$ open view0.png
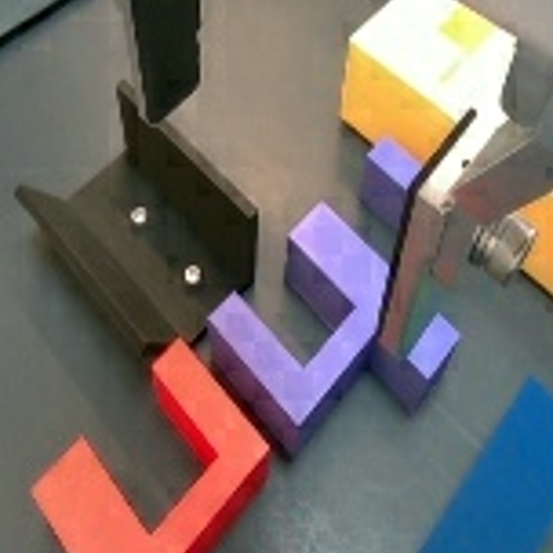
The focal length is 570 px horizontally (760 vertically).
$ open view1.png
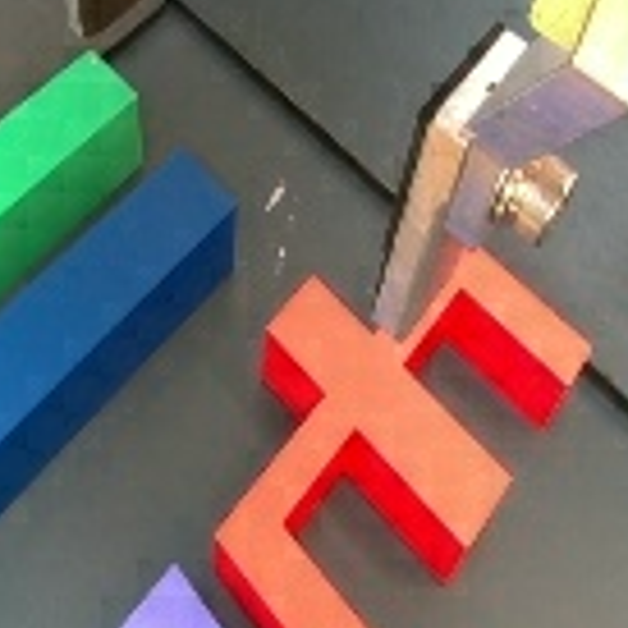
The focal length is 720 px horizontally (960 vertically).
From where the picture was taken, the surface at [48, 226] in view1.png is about 33 centimeters away.
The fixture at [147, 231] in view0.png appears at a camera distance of 36 centimeters.
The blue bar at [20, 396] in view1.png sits 26 centimeters from the camera.
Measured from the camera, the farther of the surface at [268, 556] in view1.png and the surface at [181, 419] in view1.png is the surface at [181, 419] in view1.png.
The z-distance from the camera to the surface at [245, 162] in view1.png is 38 centimeters.
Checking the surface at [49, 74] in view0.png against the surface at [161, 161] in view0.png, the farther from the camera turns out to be the surface at [49, 74] in view0.png.
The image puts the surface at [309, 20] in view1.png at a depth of 39 centimeters.
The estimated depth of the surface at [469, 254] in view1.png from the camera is 33 centimeters.
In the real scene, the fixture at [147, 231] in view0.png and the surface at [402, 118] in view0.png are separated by 17 centimeters, point to point.
